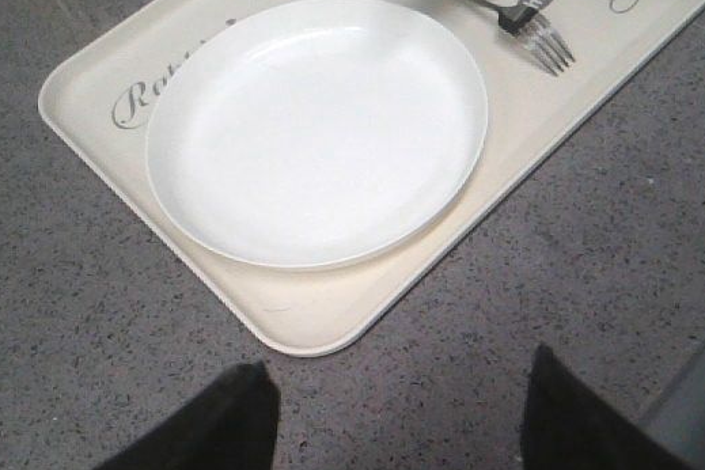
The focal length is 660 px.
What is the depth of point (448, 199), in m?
0.330
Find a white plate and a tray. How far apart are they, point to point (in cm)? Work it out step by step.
White plate: at (315, 133), depth ≈ 37.1 cm
Tray: at (98, 98), depth ≈ 40.8 cm
Difference across the image ≈ 13.9 cm
Depth difference = 40.8 - 37.1 = 3.7 cm
Straight-line distance = sqrt(difference across the image^2 + depth difference^2) = sqrt(13.9^2 + 3.7^2) = 14.4 cm
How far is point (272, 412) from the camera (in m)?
0.118
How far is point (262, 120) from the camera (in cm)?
38.0
